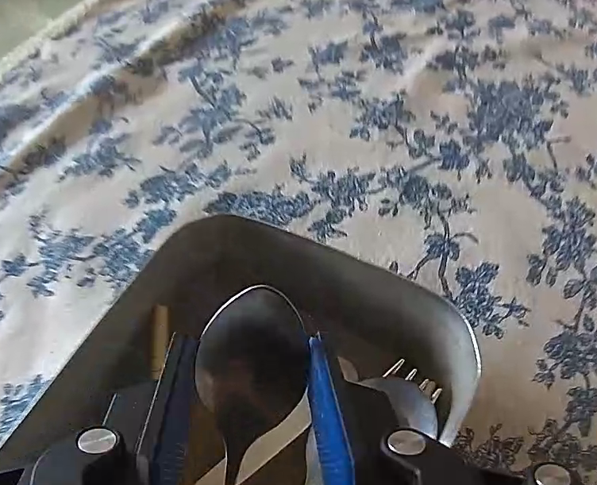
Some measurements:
camera distance difference the spot at (302, 114) vs the spot at (518, 401) ... 117 millimeters.
the spot at (494, 480) z-depth ... 75 millimeters.
the spot at (519, 114) depth (from camera) ... 303 millimeters.
the spot at (491, 110) distance from viewpoint ... 305 millimeters.
depth to the spot at (499, 55) ... 346 millimeters.
